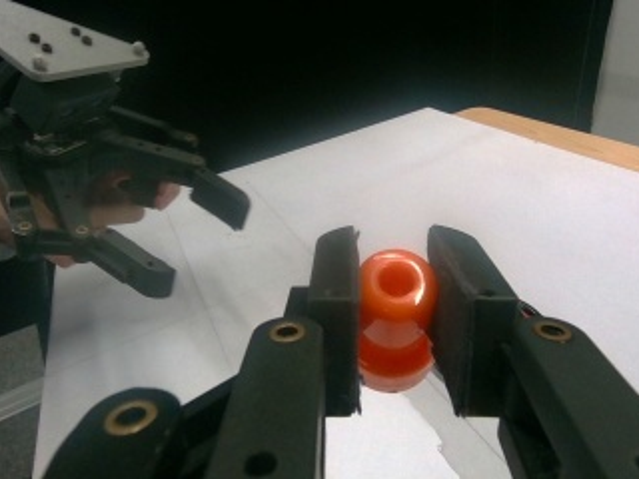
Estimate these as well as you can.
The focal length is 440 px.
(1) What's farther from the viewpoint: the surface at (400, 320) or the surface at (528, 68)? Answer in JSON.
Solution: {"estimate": "surface at (528, 68)"}
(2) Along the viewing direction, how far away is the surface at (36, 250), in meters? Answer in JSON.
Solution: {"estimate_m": 0.220}
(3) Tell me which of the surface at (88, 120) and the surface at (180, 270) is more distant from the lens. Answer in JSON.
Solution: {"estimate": "surface at (180, 270)"}
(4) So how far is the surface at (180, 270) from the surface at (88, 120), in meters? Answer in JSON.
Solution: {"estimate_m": 0.153}
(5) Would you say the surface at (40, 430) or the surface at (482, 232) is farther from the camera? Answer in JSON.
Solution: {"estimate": "surface at (482, 232)"}
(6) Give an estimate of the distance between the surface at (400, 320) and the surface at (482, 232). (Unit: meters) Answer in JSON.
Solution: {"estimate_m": 0.280}
